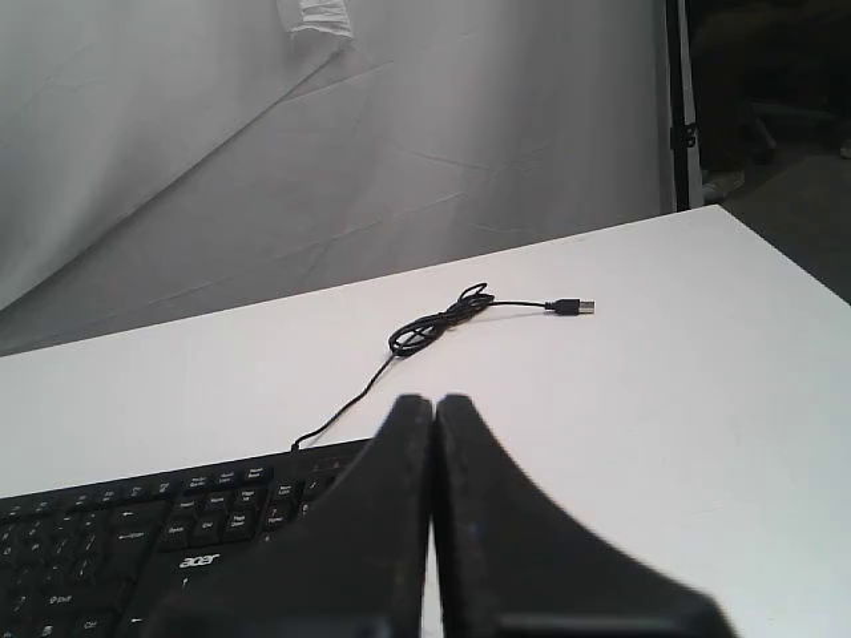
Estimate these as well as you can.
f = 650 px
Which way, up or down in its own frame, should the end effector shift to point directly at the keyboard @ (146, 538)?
Down.
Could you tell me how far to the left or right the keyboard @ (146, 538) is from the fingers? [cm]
Left 15.9 centimeters.
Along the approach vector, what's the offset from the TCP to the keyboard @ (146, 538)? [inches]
8.2 inches.
